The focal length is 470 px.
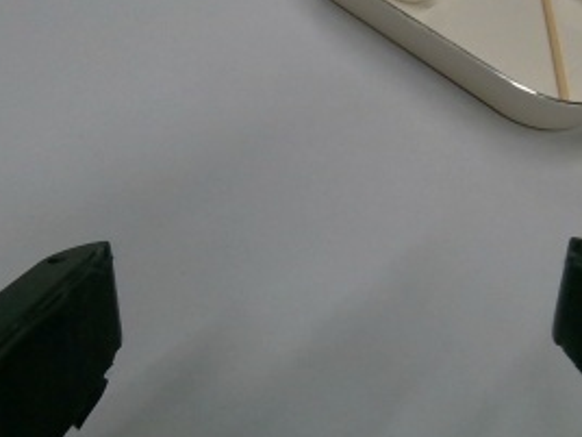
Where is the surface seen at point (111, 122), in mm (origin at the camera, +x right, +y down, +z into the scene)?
(-64, -34, 168)

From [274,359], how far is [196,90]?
108 mm

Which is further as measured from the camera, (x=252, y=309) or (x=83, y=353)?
(x=252, y=309)

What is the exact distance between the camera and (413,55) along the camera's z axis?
0.642ft

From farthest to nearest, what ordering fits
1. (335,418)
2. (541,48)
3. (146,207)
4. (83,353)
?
1. (541,48)
2. (146,207)
3. (335,418)
4. (83,353)

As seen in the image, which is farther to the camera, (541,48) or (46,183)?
(541,48)

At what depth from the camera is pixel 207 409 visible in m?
0.115

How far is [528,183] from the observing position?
0.531 feet

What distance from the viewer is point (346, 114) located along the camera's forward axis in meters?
0.176

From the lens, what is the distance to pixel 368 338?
0.419ft

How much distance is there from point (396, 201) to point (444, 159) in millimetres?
27

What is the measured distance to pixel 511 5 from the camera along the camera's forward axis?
220 mm

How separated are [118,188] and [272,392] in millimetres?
81

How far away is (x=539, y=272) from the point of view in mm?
142

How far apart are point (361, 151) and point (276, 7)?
0.090 meters

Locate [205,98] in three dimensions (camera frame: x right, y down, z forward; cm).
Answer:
(-3.2, -4.5, 17.7)

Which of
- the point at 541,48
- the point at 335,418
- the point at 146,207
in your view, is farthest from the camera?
the point at 541,48

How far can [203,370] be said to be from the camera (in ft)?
0.394

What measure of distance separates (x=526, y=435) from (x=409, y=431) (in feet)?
0.097

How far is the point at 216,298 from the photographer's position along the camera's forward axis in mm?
132

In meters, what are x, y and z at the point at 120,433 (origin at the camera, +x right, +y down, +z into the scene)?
(-0.041, 0.051, 0.110)

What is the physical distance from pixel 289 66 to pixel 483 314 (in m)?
0.118

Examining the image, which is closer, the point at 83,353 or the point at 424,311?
the point at 83,353
